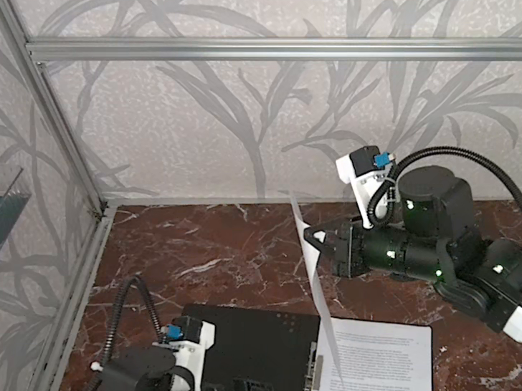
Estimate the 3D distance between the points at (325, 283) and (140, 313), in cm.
37.5
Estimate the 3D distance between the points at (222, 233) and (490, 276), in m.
0.793
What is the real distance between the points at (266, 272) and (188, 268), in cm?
16.6
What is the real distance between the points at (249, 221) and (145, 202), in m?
0.261
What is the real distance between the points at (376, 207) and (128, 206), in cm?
82.4
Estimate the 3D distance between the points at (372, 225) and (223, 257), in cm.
60.3
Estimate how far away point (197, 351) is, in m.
0.642
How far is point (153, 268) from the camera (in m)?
1.123
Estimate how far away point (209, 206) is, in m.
1.243
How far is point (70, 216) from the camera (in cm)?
117.9
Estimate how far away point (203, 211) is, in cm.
122.8
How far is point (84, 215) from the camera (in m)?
1.234
